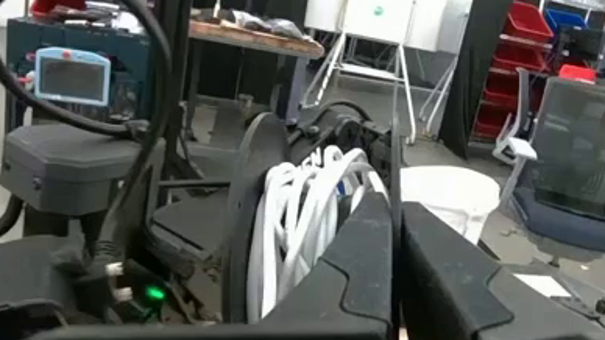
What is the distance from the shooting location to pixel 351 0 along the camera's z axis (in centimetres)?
472.0

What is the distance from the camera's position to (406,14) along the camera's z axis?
15.762 feet

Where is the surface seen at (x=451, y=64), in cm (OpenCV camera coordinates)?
(153.8, -108.5, 501.8)

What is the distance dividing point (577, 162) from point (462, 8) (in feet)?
9.951

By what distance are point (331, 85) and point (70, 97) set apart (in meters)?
3.295

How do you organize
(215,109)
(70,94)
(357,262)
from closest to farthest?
(357,262)
(70,94)
(215,109)

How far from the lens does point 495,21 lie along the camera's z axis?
441.5cm

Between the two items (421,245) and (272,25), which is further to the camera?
(272,25)

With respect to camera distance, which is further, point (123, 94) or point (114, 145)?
point (123, 94)

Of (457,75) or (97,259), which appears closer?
(97,259)

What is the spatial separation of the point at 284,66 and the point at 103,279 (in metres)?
3.017

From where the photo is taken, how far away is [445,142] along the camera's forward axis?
482.3 centimetres

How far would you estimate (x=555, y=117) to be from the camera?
7.862 feet

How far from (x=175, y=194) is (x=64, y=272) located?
13.3 centimetres

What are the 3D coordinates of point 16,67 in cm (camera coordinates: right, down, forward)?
(-122.4, -44.4, 224.5)

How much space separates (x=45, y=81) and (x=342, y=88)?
3445 mm

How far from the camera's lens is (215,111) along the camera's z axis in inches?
135.41

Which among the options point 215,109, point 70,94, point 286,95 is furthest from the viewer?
point 215,109

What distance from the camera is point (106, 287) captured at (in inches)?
8.88

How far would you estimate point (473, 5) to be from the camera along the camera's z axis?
4.579m

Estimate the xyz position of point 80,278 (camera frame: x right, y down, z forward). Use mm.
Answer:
(-90, 44, 218)

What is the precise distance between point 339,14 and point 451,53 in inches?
50.04

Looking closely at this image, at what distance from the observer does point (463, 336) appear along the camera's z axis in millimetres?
61
